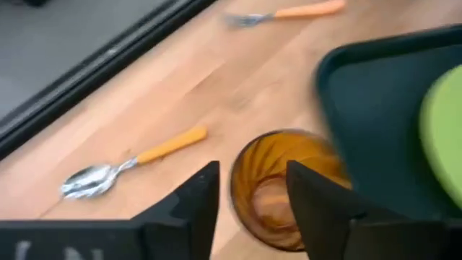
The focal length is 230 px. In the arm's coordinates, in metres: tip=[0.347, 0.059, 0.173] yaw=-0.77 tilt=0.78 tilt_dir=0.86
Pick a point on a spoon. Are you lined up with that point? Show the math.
Spoon: at (133, 160)
Spot straight below the gripper: (252, 201)
Gap right in the picture ≈ -0.159 m
Gap up in the picture ≈ 0.070 m
Picture right, in the arm's axes = (cos(yaw), sin(yaw)) = (cos(-0.77), sin(-0.77)) = (0.718, -0.696)
Picture up, in the arm's axes = (-sin(yaw), cos(yaw)) = (0.696, 0.718)
Move = gap right * picture right + gap up * picture up = -0.159 * (0.718, -0.696) + 0.070 * (0.696, 0.718) = (-0.065, 0.161) m
Goal = tip + move = (0.347, 0.059) + (-0.065, 0.161) = (0.282, 0.220) m
Length of the move = sqrt((-0.065)^2 + 0.161^2) = 0.174 m
Lined up (within 0.02 m)? 0.174 >= 0.02, so no
